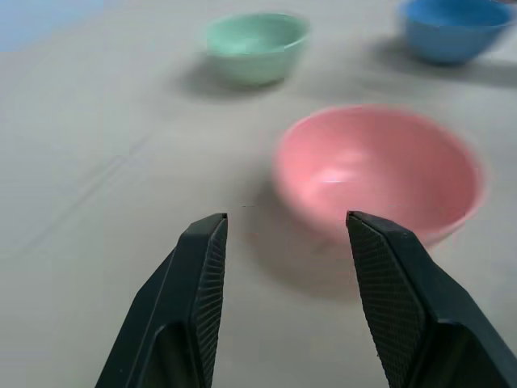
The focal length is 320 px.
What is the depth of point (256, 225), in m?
0.23
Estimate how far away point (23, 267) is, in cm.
23.3
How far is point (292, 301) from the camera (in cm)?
17.9
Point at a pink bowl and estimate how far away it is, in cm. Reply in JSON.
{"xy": [367, 175], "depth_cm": 25.6}
